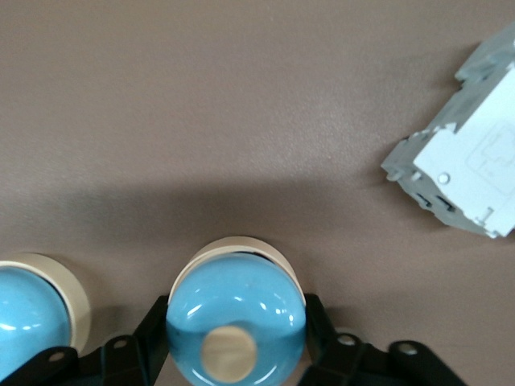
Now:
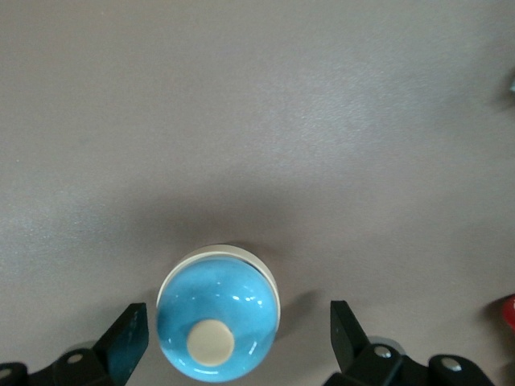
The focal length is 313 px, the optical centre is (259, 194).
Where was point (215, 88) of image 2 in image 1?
[65, 86]
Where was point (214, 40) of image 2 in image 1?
[74, 35]
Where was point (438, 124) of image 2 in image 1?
[296, 182]
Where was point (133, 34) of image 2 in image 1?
out of view
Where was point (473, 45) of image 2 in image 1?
[353, 106]
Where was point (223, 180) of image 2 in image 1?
[53, 187]
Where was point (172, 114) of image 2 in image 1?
[14, 103]
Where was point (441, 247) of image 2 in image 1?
hidden
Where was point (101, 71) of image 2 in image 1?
out of view
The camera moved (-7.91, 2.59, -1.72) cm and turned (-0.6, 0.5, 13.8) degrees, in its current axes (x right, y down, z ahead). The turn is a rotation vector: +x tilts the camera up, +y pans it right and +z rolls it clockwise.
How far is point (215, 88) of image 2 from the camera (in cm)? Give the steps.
Same point in image 1: (65, 86)
Lens distortion: small
With the camera's turn undone = (65, 86) rotated by (0.6, -0.5, -13.8) degrees = (40, 132)
Parallax in x = 40 - 215 = -175 px
Pixels from centre = 40 - 259 = -219 px
Depth = (focal length · move right - pixels from centre · move ahead) / parallax = (313 · (-7.91) - (-219) · (-1.72)) / (-175) = (-2475.83 - 376.68) / (-175) = -2852.51 / (-175) = 16.3 cm
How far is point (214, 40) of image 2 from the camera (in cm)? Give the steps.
Same point in image 1: (74, 35)
Lens distortion: small
With the camera's turn undone = (74, 35) rotated by (0.6, -0.5, -13.8) degrees = (36, 80)
Parallax in x = 36 - 214 = -178 px
Pixels from centre = 36 - 259 = -223 px
Depth = (focal length · move right - pixels from centre · move ahead) / parallax = (313 · (-7.91) - (-223) · (-1.72)) / (-178) = (-2475.83 - 383.56) / (-178) = -2859.39 / (-178) = 16.1 cm
